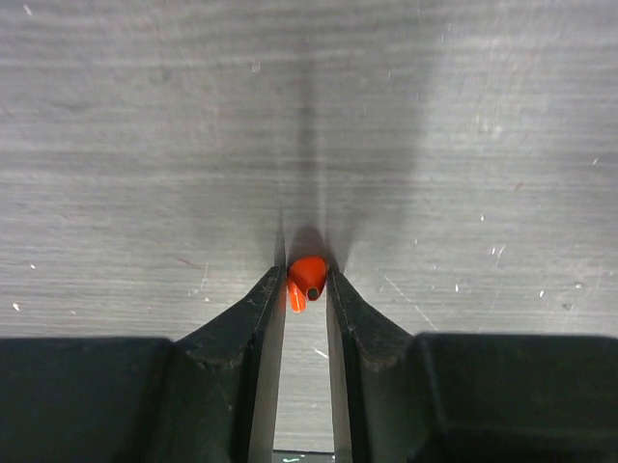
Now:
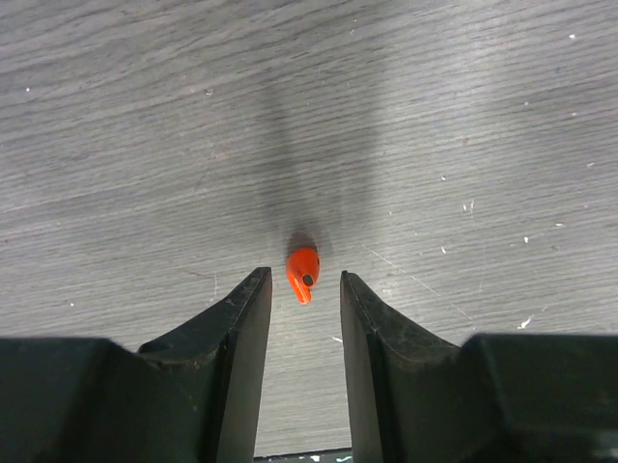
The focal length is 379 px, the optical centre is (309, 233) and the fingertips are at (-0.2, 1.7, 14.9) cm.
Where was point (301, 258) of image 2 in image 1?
[309, 267]
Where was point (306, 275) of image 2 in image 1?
[313, 288]
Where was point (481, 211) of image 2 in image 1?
[508, 258]
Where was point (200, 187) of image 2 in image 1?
[215, 171]
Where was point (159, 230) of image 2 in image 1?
[155, 207]
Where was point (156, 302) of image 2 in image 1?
[133, 282]
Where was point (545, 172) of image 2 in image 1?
[586, 233]
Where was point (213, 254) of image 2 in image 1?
[211, 245]
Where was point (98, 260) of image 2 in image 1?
[75, 226]
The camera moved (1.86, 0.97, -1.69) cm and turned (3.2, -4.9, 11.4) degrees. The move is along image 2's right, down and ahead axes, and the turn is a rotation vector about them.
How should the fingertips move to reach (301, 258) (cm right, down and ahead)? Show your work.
In image 1: (309, 267)
Lens distortion: small
Corrected for the turn = (309, 267) rotated by (-3.2, 4.9, -11.4) degrees = (350, 285)
Parallax in x = 350 - 301 = 49 px
Pixels from centre = 350 - 309 = 41 px
Depth = (focal length * move right - pixels from centre * move ahead) / parallax = (379 * 1.86 - 41 * (-1.69)) / 49 = (704.94 - (-69.29)) / 49 = 774.23 / 49 = 15.8 cm
Right of the camera = (x - centre x) * depth / focal length = (301 - 309) * 15.8 / 379 = -0.3 cm
Down from the camera = (y - centre y) * depth / focal length = (258 - 233) * 15.8 / 379 = 1.0 cm
Offset = (right, down, depth) - fingertips = (-0.3, 1.0, 15.8) - (-0.2, 1.7, 14.9) = (-0.1, -0.7, 0.9) cm
If I closed now, would that point be between the fingertips? maybe
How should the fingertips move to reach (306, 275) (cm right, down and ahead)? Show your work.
In image 1: (313, 288)
Lens distortion: small
Corrected for the turn = (313, 288) rotated by (-3.2, 4.9, -11.4) degrees = (359, 305)
Parallax in x = 359 - 306 = 53 px
Pixels from centre = 359 - 309 = 50 px
Depth = (focal length * move right - pixels from centre * move ahead) / parallax = (379 * 1.86 - 50 * (-1.69)) / 53 = (704.94 - (-84.5)) / 53 = 789.44 / 53 = 14.9 cm
Right of the camera = (x - centre x) * depth / focal length = (306 - 309) * 14.9 / 379 = -0.1 cm
Down from the camera = (y - centre y) * depth / focal length = (275 - 233) * 14.9 / 379 = 1.7 cm
Offset = (right, down, depth) - fingertips = (-0.1, 1.7, 14.9) - (-0.2, 1.7, 14.9) = (0.1, 0.0, 0.0) cm
If I closed now, would that point be between the fingertips? yes
